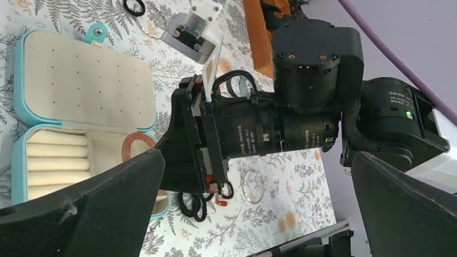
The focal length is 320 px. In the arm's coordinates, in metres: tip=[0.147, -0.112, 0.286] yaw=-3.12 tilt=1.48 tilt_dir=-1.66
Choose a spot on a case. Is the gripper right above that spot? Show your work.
Case: at (84, 95)
Spot straight below the gripper: (21, 233)
Gap right in the picture ≈ 0.000 m
Gap up in the picture ≈ 0.148 m
Picture right, in the arm's axes = (cos(yaw), sin(yaw)) = (cos(-3.12), sin(-3.12)) = (-1.000, -0.022)
Picture up, in the arm's axes = (-sin(yaw), cos(yaw)) = (0.022, -1.000)
Move = gap right × picture right + gap up × picture up = 0.000 × (-1.000, -0.022) + 0.148 × (0.022, -1.000) = (0.003, -0.148) m
New position = tip + move = (0.147, -0.112) + (0.003, -0.148) = (0.150, -0.260) m
Distance to move = √(0.003² + (-0.148)²) = 0.148 m
Lined up (within 0.02 m)? 0.148 ≥ 0.02, so no
